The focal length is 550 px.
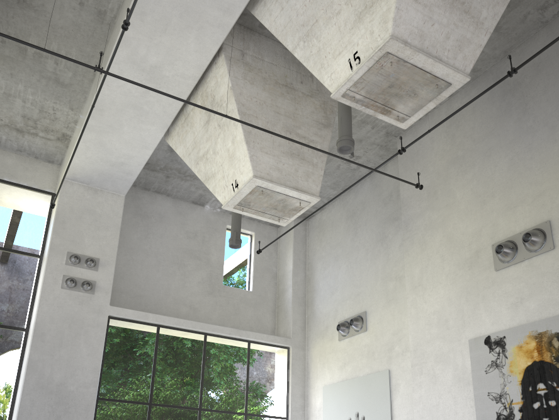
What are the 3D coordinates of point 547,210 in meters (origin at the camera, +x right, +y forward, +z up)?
(3.94, 8.26, -0.01)

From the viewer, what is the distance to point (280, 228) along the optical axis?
15772mm

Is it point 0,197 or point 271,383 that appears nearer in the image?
point 0,197

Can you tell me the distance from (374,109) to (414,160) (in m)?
4.50

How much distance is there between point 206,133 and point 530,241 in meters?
5.40

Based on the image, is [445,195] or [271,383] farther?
[271,383]

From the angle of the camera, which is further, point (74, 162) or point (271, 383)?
point (271, 383)

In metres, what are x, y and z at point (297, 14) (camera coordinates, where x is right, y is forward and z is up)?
(0.23, 7.53, 2.49)

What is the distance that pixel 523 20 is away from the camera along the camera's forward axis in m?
9.31

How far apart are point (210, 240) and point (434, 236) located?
21.0ft

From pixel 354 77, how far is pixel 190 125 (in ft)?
14.0

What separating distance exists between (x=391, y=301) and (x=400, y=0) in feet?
22.1

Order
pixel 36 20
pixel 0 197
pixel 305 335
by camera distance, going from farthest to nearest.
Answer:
pixel 0 197, pixel 305 335, pixel 36 20

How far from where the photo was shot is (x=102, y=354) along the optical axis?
1115 centimetres

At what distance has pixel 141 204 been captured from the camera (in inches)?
550

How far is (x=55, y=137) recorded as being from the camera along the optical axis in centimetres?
1233

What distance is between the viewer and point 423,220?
1057 cm

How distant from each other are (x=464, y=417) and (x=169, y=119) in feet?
23.8

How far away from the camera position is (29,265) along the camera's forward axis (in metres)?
30.8

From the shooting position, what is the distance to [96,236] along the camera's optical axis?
12.2 m

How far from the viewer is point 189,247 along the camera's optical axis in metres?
14.2

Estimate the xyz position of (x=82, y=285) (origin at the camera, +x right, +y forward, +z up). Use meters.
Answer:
(-4.15, 11.50, -1.58)

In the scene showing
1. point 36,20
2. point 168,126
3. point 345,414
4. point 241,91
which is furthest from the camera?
point 345,414
